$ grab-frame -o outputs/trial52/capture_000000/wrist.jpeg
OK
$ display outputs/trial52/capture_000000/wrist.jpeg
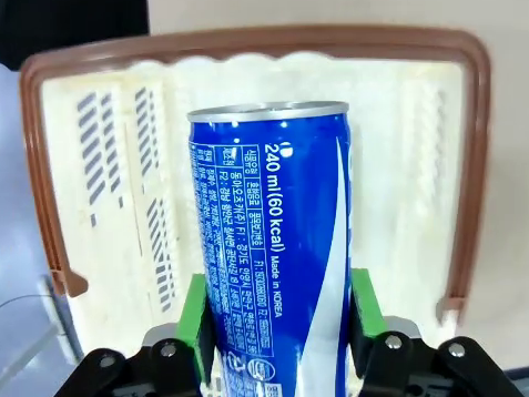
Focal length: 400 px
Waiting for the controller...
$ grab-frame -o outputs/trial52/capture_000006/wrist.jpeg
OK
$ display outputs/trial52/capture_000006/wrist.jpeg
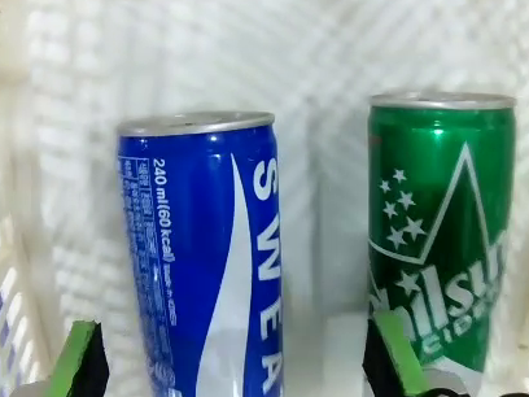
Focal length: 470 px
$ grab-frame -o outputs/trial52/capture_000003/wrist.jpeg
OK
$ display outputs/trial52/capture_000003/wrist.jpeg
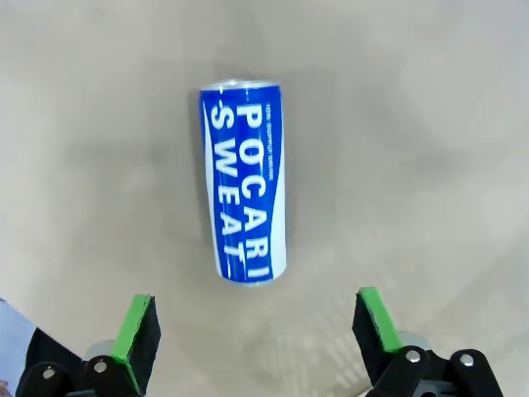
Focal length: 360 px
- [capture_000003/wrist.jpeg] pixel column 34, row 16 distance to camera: 21.0 cm
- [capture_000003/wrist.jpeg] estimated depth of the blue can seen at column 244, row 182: 20.9 cm
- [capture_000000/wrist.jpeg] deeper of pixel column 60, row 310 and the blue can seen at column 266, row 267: pixel column 60, row 310
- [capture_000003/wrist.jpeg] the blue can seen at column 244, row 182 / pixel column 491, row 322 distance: 32.2 cm
